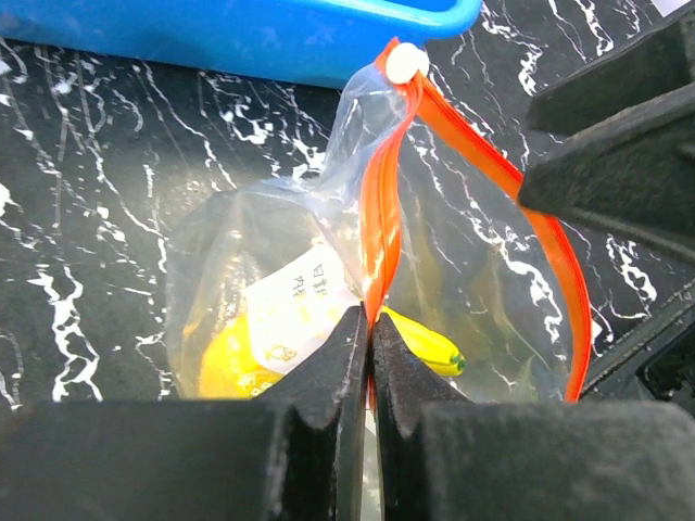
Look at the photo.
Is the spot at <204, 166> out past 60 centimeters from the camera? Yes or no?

no

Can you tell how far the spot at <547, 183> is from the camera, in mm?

110 millimeters

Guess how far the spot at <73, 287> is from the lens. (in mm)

338 millimeters

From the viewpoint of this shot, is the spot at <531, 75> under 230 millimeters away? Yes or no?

no

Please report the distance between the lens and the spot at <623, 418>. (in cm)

3.2 centimeters

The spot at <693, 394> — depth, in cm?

40.7 centimeters

